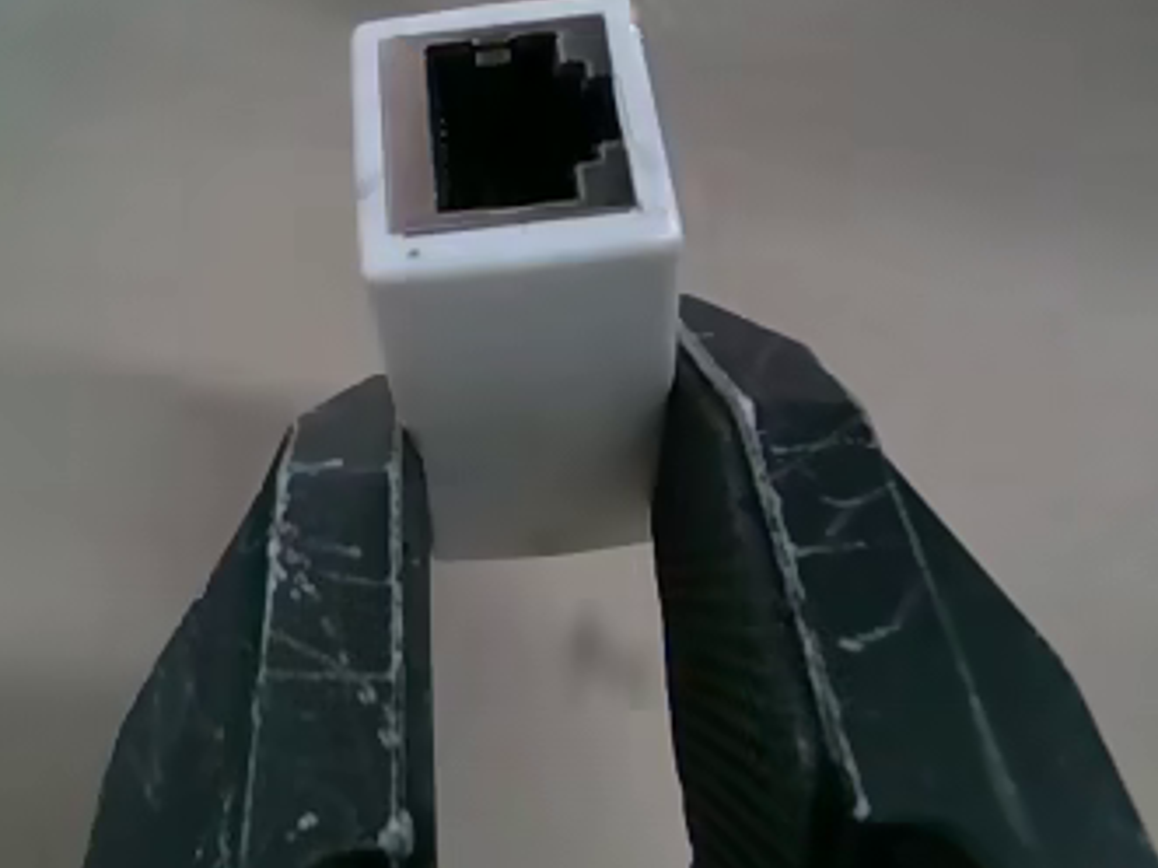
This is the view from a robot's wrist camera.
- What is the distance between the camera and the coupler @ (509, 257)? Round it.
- I'd estimate 8cm.
